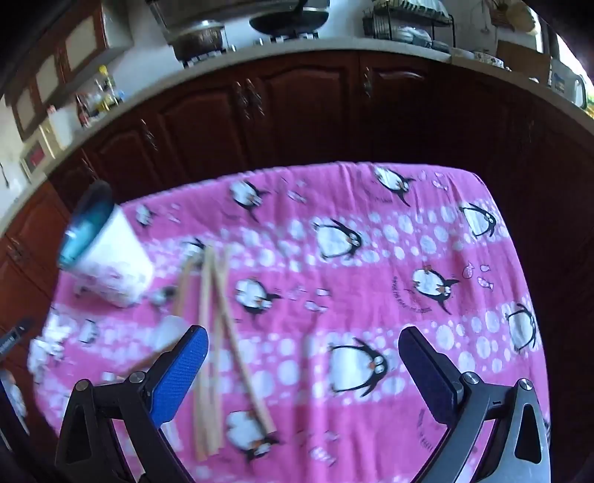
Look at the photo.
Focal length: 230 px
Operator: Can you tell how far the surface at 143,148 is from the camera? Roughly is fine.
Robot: around 69 cm
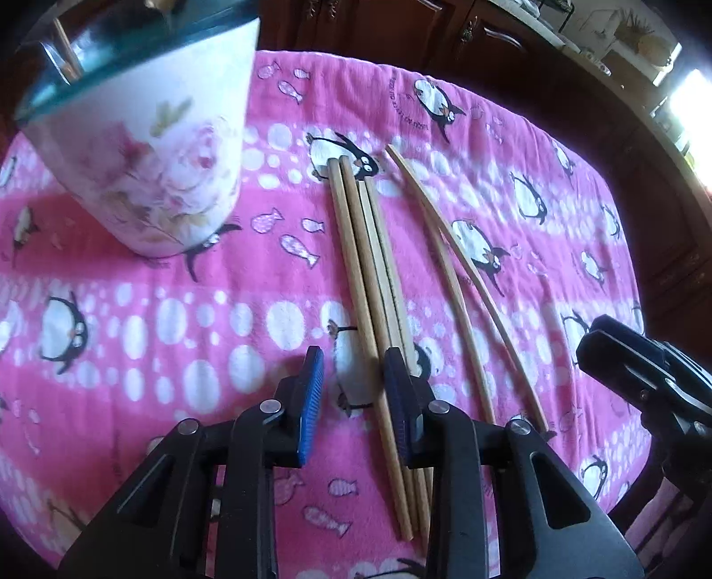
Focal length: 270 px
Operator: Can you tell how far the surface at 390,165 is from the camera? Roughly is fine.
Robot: around 20 cm
